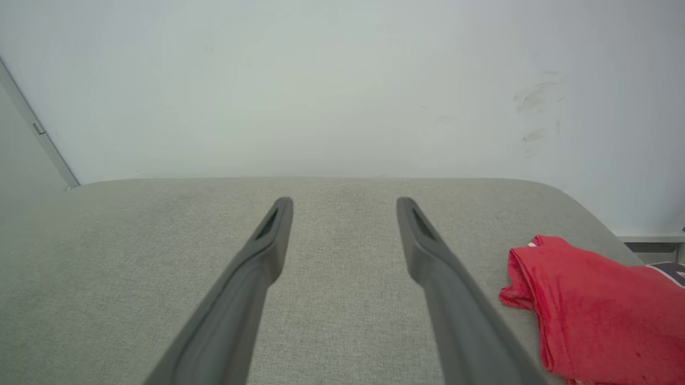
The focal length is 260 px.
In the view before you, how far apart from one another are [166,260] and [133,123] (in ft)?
2.017

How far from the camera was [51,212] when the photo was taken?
1.642 feet

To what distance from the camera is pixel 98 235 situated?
407mm

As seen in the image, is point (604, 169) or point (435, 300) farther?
point (604, 169)

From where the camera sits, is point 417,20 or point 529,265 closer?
point 529,265

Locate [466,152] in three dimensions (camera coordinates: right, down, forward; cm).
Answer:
(31.4, -9.4, 65.9)

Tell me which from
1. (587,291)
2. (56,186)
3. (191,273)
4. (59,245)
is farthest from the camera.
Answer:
(56,186)

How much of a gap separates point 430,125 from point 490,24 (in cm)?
23.1

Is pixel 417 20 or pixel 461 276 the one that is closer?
pixel 461 276

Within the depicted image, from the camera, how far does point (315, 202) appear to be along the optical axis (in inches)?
17.52

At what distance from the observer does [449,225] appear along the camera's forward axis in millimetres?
376

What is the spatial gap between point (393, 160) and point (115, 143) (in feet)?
2.769

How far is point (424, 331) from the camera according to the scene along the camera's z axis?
9.82 inches

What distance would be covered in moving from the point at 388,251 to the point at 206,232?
268 mm

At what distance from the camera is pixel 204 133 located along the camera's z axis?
726 millimetres

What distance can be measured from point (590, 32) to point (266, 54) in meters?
0.681

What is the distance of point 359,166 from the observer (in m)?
0.716

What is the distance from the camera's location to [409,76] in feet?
1.929

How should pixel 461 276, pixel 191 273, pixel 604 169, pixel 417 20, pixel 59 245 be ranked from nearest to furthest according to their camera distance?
1. pixel 461 276
2. pixel 191 273
3. pixel 59 245
4. pixel 417 20
5. pixel 604 169

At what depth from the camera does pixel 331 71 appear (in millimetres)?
602

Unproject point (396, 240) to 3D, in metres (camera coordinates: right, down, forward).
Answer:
(0.074, 0.068, 0.351)

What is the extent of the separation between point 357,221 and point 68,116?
0.979 meters

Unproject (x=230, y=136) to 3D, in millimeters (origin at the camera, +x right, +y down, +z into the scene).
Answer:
(-307, -147, 720)
